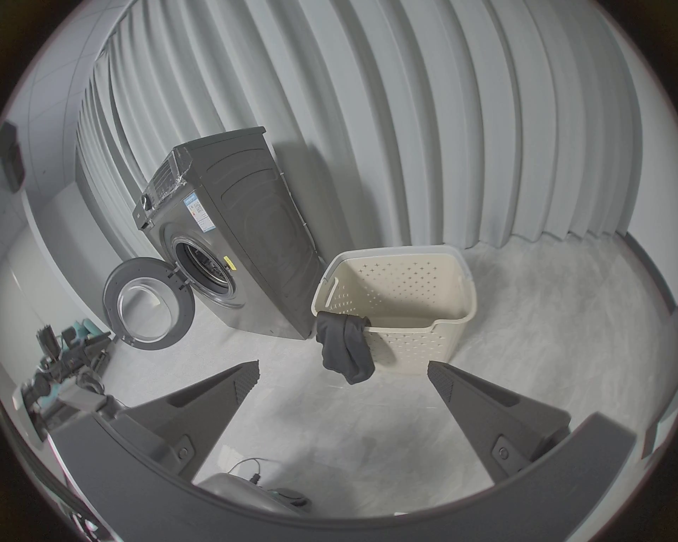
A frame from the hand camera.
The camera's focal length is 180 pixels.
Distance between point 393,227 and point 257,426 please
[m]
I'd say 1.108 meters.
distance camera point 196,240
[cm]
About 51.7 centimeters from the camera.
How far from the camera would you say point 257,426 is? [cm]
Approximately 55.1 centimeters.
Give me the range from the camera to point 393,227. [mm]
Close to 932 millimeters.
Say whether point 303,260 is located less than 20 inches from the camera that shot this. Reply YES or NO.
NO
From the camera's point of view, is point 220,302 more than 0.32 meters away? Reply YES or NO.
YES
